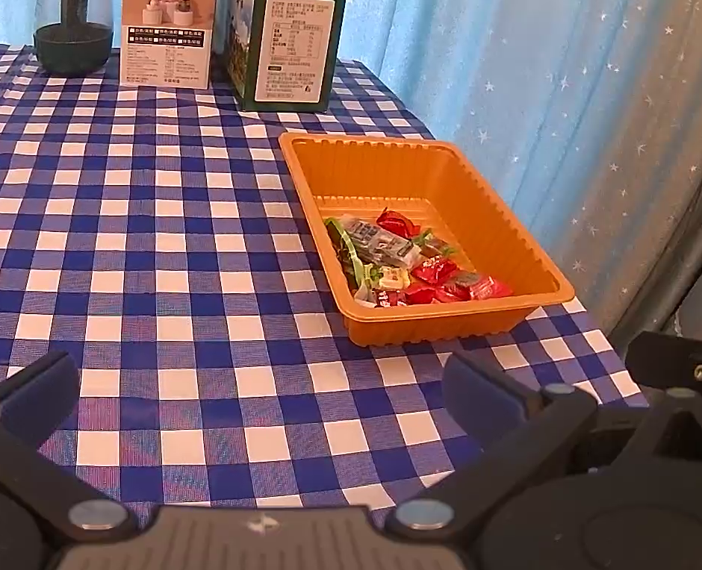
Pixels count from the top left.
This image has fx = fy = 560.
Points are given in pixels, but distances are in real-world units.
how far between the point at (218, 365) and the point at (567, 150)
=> 108.8 centimeters
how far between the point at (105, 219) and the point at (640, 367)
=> 48.0 centimeters
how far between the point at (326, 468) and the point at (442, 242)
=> 28.9 centimeters
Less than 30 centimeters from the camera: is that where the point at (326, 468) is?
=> Nope
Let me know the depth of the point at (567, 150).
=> 122.8 centimeters
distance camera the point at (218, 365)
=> 41.2 centimeters
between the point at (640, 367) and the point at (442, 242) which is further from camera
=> The point at (442, 242)
